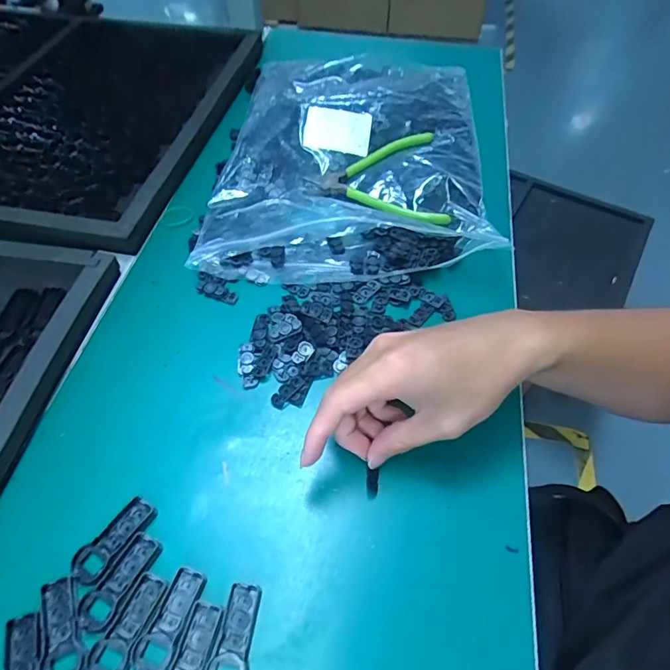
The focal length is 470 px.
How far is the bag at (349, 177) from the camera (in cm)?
51.3
